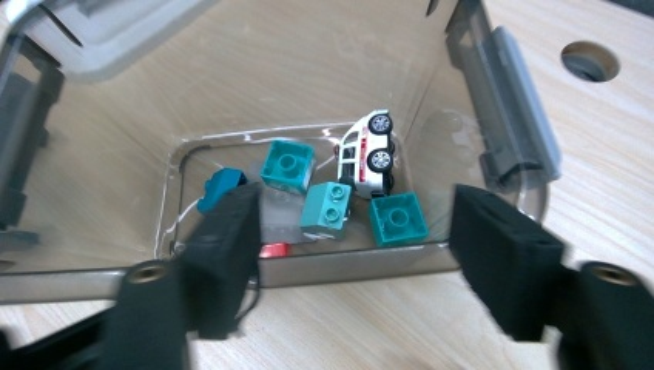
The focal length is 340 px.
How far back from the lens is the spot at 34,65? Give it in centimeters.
17.3 centimeters
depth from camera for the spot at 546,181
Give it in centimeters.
12.4 centimeters
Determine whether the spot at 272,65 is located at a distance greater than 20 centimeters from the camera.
yes
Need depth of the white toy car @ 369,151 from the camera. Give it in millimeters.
226 millimeters
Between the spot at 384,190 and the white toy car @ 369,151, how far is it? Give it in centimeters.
2.8 centimeters
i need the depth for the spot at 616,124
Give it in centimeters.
28.0 centimeters
